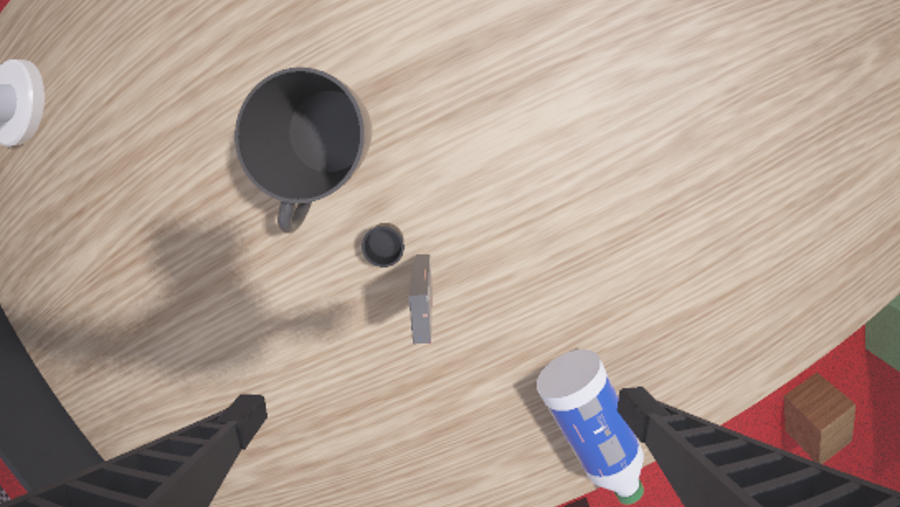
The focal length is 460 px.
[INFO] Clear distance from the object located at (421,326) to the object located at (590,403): 12cm
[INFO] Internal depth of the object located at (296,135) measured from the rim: 8cm
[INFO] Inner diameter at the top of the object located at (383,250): 3cm
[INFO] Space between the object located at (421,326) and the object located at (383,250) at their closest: 1cm
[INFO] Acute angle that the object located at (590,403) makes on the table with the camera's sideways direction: 60°
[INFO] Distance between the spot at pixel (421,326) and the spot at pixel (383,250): 9cm
